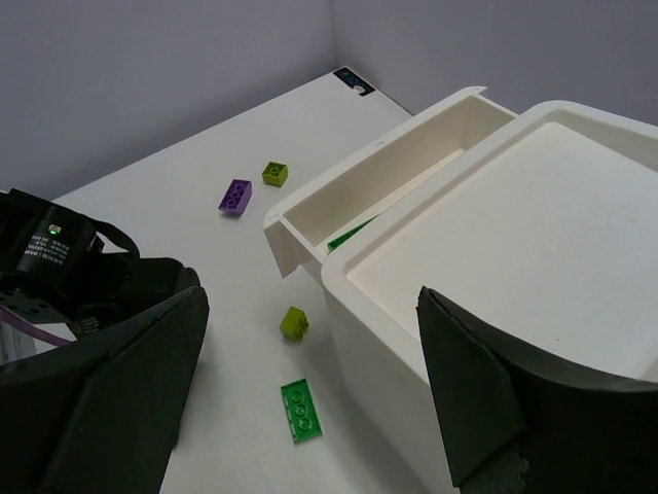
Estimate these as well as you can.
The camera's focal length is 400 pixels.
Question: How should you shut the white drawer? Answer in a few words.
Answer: Push its front gently and straight

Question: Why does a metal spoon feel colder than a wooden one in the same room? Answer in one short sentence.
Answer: Metal conducts heat away from your skin faster than wood does.

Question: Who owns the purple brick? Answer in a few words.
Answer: Can't tell from the photo

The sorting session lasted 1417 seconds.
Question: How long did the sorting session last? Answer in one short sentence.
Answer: The sorting session lasted 1417 seconds.

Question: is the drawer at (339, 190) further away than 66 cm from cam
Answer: no

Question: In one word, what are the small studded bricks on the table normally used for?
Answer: Building

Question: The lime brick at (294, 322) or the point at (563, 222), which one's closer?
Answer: the point at (563, 222)

